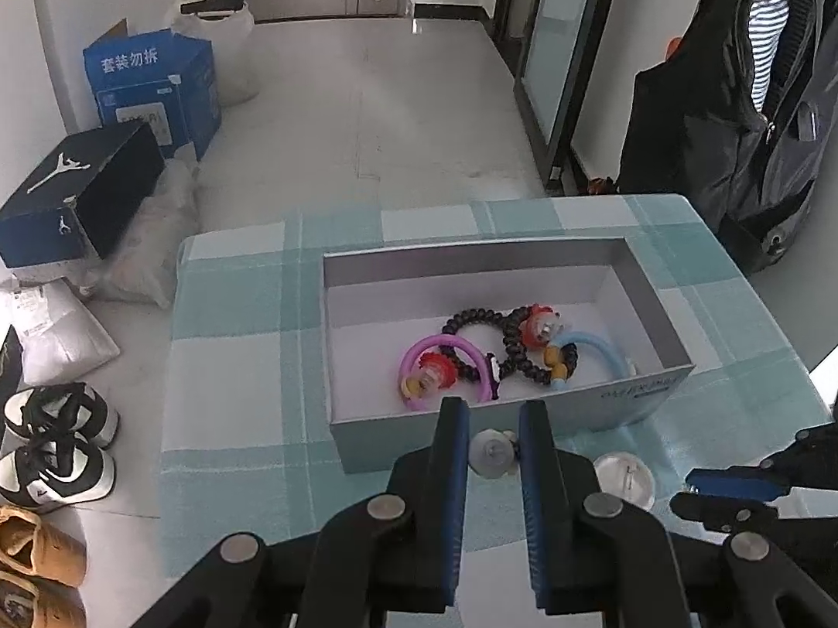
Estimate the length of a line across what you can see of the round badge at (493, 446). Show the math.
Physical span ≈ 1.5 cm
Opposite edges: (493, 429), (493, 479)
Span in pixels = 479 − 429 = 50 px
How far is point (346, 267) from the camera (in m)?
0.245
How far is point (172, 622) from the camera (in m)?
0.046
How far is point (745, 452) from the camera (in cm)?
26.7
